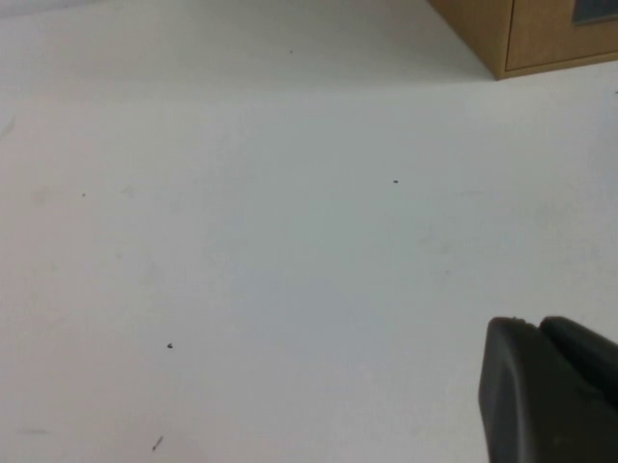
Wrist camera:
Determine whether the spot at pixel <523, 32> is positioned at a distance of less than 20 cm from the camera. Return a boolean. False
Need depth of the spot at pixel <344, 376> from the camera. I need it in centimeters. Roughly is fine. Its depth is about 21 cm.
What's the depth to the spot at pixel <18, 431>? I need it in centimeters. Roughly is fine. Maybe 21 cm.
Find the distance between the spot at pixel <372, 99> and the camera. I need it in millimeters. Approximately 377 mm.
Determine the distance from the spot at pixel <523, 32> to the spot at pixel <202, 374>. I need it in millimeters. Just about 271 mm.
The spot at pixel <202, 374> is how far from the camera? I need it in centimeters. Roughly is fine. Approximately 22 cm.
